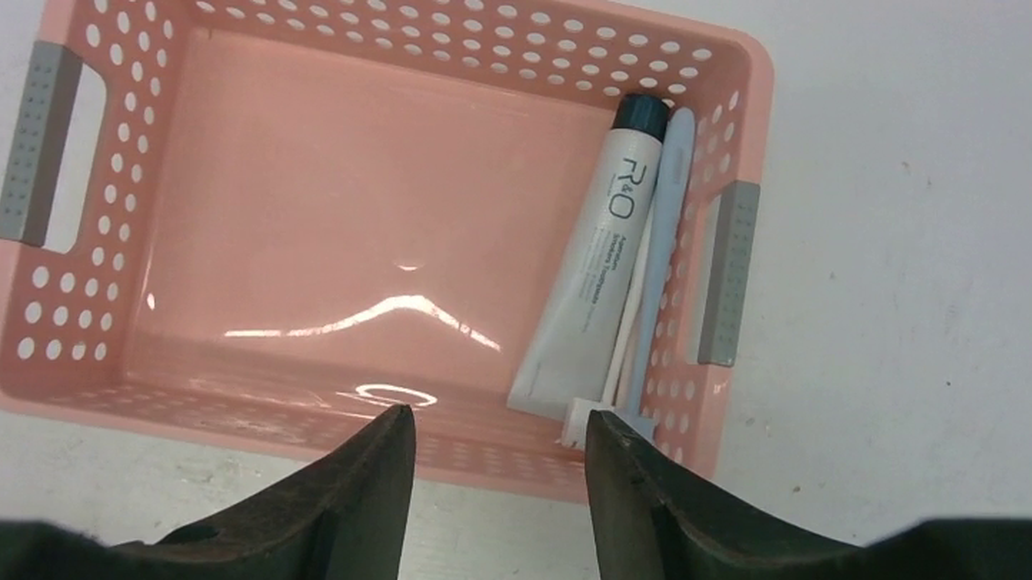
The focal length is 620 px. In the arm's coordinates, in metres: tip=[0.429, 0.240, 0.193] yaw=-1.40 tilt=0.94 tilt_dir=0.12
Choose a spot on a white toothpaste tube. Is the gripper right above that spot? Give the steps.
White toothpaste tube: at (562, 370)
Spot straight below the gripper: (479, 397)
Gap right in the image ≈ 0.043 m
Gap up in the image ≈ 0.014 m
Image right, in the arm's axes = (cos(yaw), sin(yaw)) = (cos(-1.40), sin(-1.40)) = (0.170, -0.985)
Image up, in the arm's axes = (-sin(yaw), cos(yaw)) = (0.985, 0.170)
Move = gap right × image right + gap up × image up = 0.043 × (0.170, -0.985) + 0.014 × (0.985, 0.170) = (0.021, -0.040) m
Goal = tip + move = (0.429, 0.240) + (0.021, -0.040) = (0.450, 0.200) m
Distance to move = √(0.021² + (-0.040)²) = 0.045 m
Lined up (within 0.02 m)? 0.045 ≥ 0.02, so no
